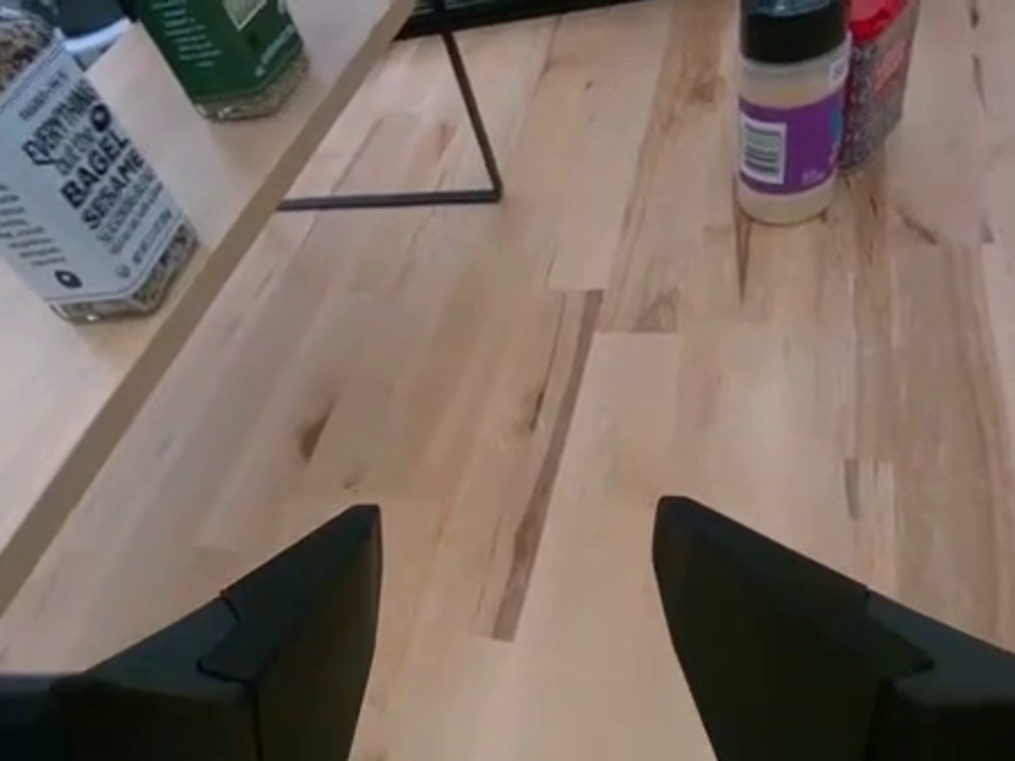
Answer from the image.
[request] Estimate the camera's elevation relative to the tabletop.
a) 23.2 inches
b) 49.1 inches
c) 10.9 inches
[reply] c
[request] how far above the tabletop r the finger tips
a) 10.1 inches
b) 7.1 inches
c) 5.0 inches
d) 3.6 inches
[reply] b
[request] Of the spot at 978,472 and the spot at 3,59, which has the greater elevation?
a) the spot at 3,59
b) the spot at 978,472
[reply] a
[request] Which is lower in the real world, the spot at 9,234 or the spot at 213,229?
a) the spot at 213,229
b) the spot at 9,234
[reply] a
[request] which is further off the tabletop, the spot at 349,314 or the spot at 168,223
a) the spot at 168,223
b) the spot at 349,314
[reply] a
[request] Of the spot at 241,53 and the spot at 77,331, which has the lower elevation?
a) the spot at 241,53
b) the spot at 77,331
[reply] b
